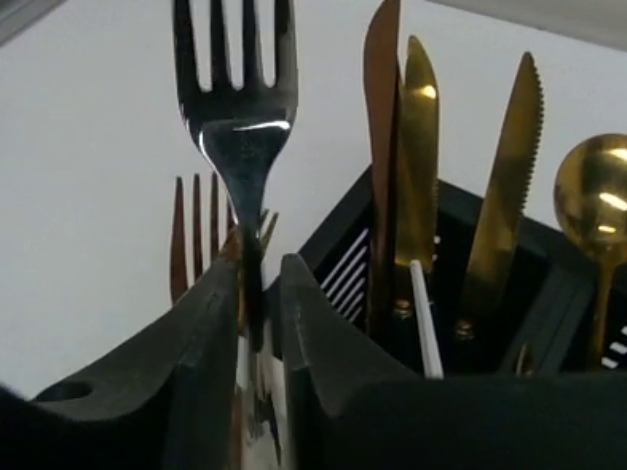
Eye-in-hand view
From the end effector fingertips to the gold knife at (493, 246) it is 5.3in.
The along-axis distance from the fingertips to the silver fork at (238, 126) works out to 0.7in.
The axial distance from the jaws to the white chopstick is 1.6in.
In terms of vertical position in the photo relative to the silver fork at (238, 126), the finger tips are further down.
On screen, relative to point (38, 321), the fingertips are higher.
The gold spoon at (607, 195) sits 9.1in from the camera.
